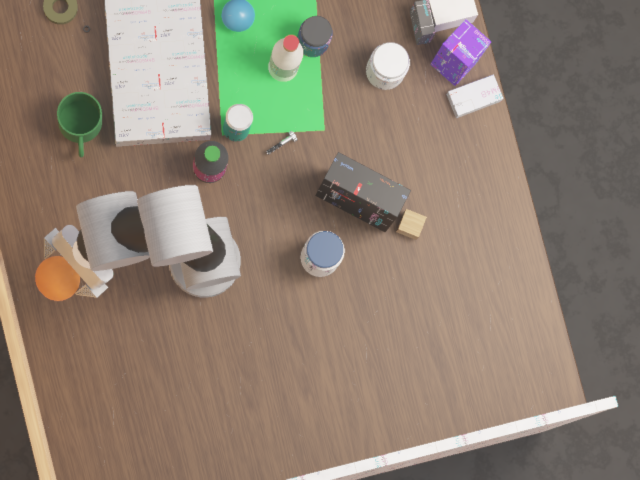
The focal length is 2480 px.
[request] What's the depth to the box at (x=460, y=52)? Use feet. A rough figure will do. Tell me briefly.
[reply] Close to 16 feet.
[request] Can you estimate how far the box at (x=460, y=52) is from the surface at (x=135, y=119)? Use feet. A rough figure will do. Tell me briefly.
[reply] Just about 2 feet.
[request] What's the z-distance of the bottle at (x=285, y=58) from the camera? Use feet. A rough figure will do. Tell me briefly.
[reply] Estimated at 16 feet.
